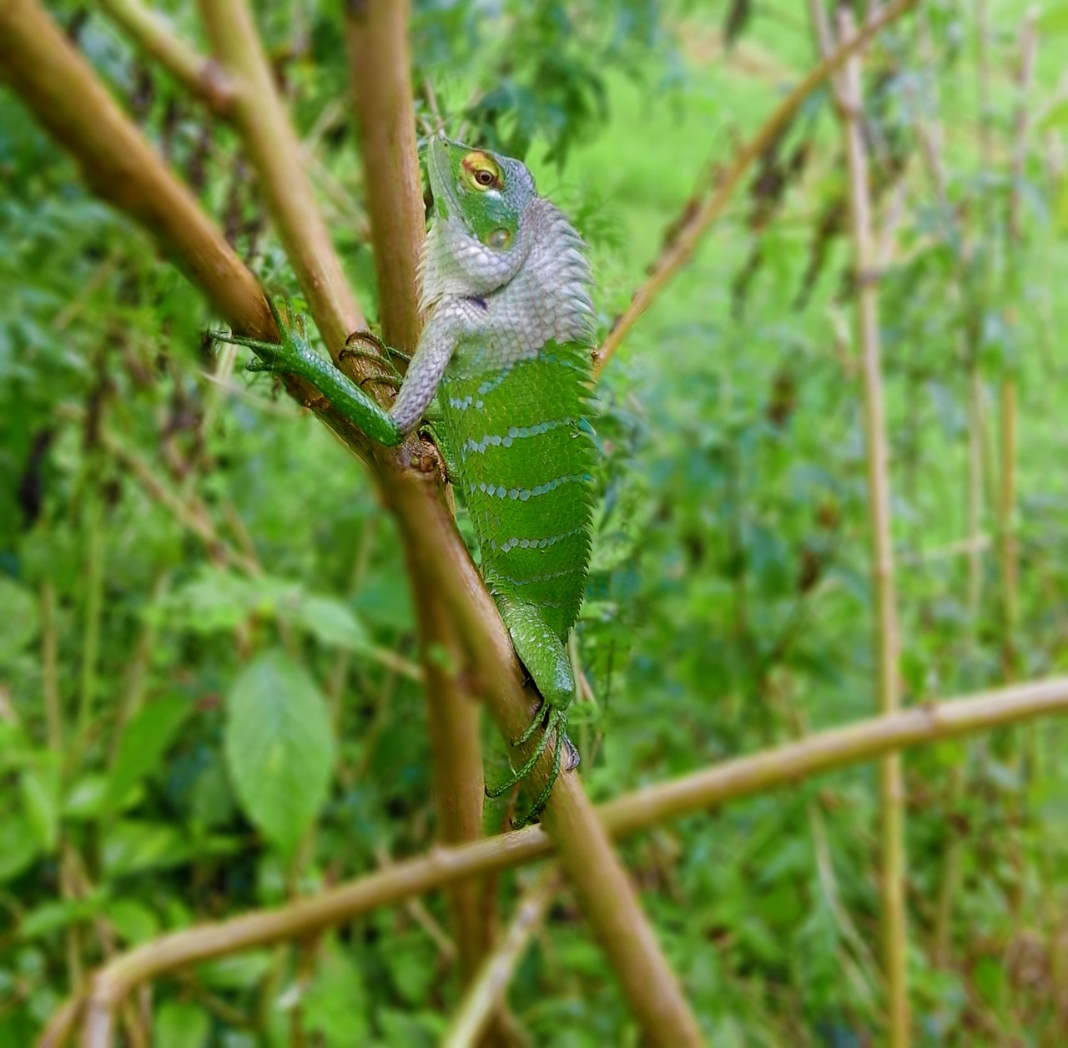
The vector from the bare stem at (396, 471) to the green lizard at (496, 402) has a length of 1.0 in.
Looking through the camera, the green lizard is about 9.7 in away.
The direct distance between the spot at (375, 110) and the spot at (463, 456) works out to 2.0 in.
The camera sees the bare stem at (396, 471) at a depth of 9.0 in.
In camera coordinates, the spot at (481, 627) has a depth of 9.1 in.
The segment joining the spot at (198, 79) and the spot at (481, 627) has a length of 3.3 in.
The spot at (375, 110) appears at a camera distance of 9.6 in.
